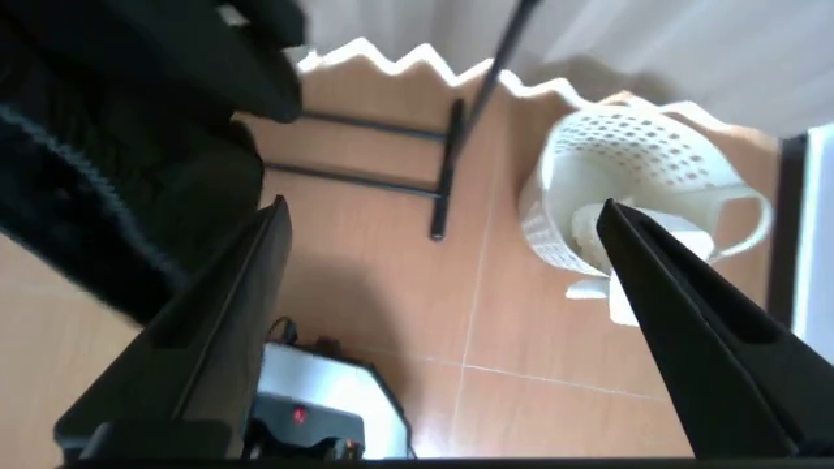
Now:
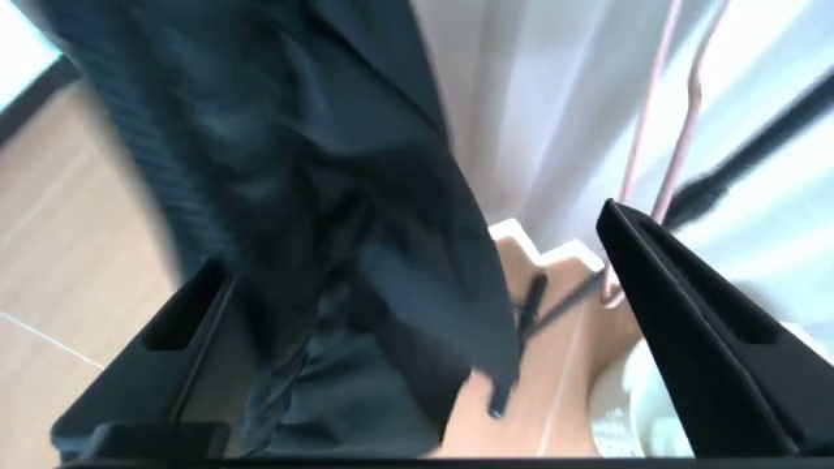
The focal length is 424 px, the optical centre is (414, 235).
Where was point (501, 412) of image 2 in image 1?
[442, 234]
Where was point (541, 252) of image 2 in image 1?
[457, 73]
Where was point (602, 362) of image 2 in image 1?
[526, 170]
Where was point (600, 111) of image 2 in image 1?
out of view
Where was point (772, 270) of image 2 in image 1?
[666, 44]
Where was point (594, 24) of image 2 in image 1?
out of view
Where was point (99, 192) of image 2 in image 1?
out of view
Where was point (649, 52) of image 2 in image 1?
out of view
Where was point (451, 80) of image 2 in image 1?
out of view
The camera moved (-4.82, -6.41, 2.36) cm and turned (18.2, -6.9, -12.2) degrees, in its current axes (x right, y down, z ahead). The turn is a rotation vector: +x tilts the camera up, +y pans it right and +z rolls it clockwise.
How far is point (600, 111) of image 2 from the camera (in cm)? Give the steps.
In image 1: out of view, so can't triangulate
Depth by eye ≈ 72.8 cm
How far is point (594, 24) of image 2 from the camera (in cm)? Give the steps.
In image 1: out of view, so can't triangulate
Depth by eye ≈ 60.5 cm
